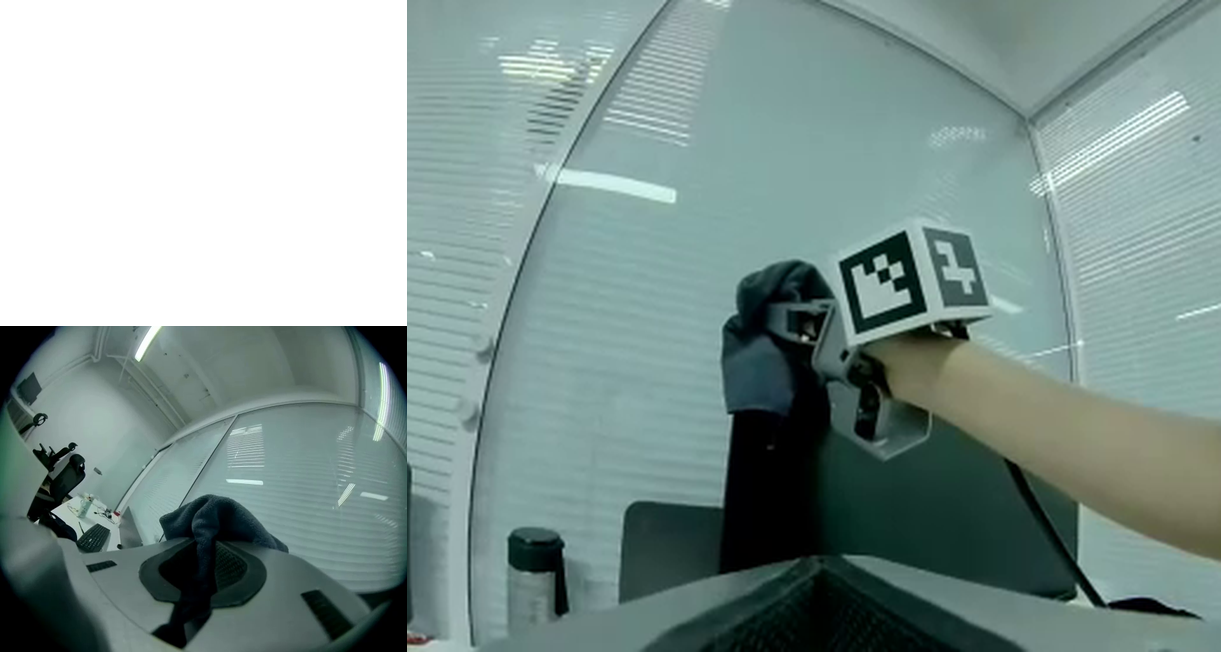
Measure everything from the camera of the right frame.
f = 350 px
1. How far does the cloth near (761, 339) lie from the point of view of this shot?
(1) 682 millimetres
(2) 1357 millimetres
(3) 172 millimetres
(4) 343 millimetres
4
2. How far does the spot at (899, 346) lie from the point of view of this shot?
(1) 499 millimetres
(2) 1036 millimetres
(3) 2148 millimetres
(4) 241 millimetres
4
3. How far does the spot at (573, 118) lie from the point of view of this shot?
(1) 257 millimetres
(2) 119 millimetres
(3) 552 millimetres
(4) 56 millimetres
3
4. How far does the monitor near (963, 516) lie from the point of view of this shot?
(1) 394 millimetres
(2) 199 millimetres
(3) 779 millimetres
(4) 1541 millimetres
1
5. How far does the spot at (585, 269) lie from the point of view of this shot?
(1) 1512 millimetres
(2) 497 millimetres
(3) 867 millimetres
2
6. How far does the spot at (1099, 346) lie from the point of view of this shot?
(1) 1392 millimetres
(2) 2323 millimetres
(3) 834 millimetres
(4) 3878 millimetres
3
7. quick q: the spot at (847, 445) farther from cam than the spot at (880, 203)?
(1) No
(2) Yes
1
